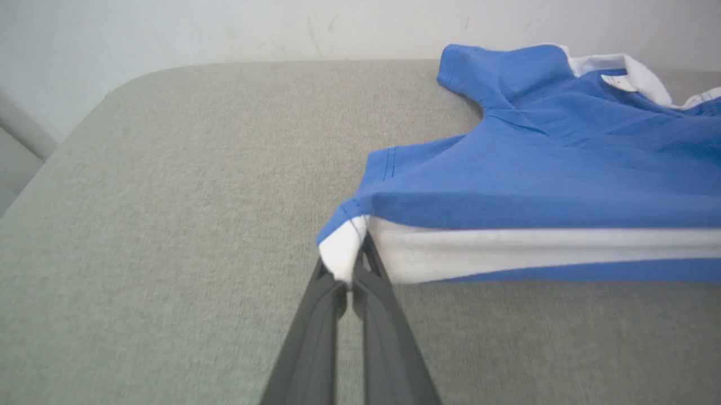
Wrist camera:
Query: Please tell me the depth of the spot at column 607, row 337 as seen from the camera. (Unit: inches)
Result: 5.9 inches from the camera.
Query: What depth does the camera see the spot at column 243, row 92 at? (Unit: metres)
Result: The camera is 0.332 metres from the spot at column 243, row 92.
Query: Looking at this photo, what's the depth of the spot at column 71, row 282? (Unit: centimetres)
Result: Somewhere near 19.5 centimetres.
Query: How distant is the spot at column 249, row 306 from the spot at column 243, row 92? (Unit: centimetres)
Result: Roughly 26.1 centimetres in a straight line.
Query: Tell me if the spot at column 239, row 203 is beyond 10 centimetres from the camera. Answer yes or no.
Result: Yes
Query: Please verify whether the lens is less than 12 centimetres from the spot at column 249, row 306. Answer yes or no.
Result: No
